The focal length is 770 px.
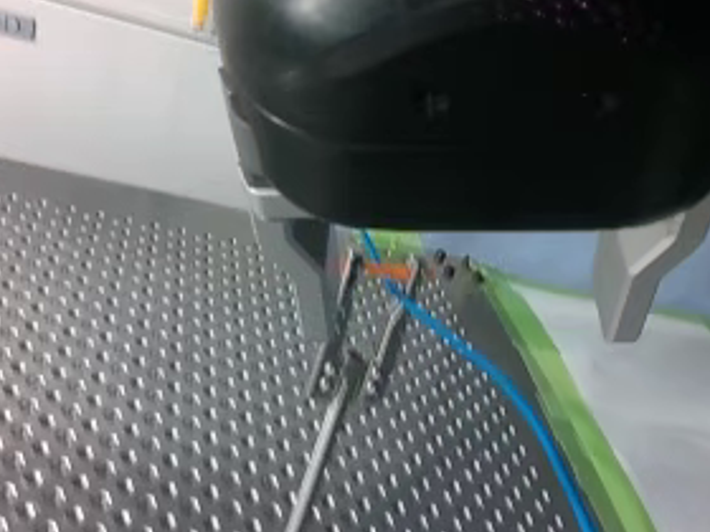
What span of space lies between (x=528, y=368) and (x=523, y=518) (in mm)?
173

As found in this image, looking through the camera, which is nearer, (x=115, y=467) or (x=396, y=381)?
(x=115, y=467)

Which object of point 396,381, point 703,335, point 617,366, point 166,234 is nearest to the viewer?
point 396,381

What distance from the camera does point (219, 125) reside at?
110.9 centimetres

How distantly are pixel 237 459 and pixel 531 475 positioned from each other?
185 mm

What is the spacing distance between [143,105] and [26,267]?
614mm

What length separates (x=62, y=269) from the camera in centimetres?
52.4

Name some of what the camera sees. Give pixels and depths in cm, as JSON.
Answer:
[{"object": "thin post", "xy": [308, 502], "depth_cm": 32.5}]

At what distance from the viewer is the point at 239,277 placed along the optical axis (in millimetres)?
583

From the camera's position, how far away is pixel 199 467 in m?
0.40

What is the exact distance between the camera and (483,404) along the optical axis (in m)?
0.53

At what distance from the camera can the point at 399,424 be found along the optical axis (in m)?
0.48

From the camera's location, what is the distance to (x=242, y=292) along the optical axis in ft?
1.85

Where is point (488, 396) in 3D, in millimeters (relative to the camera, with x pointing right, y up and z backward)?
(94, -93, -539)

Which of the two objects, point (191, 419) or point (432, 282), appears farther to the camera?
point (432, 282)

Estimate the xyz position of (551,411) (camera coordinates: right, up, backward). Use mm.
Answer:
(142, -106, -546)

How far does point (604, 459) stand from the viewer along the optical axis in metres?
0.51

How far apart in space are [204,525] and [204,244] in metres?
0.29
